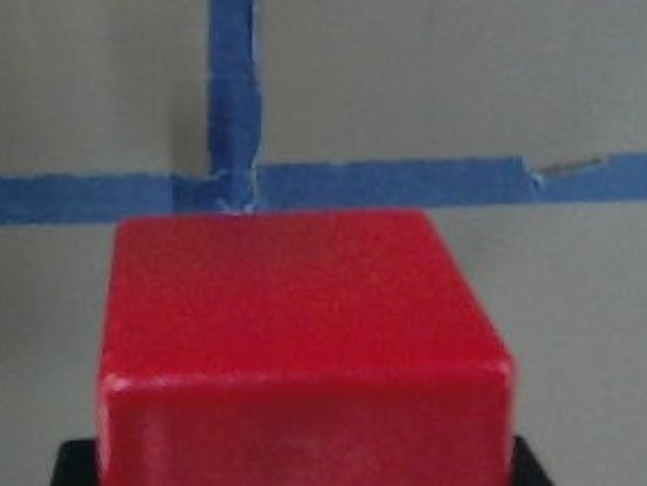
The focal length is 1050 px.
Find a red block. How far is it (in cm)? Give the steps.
Position in the image: (309, 373)
Endpoints: (101, 434), (509, 434)
Size in the image = 509 - 101 = 408 px
Physical size ≈ 4.9 cm
Depth = focal length × physical size / size in the image = 1050 × 4.9 / 408 = 12.6 cm
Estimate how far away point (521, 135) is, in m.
0.20
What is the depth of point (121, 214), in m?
0.19
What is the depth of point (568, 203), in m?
0.20
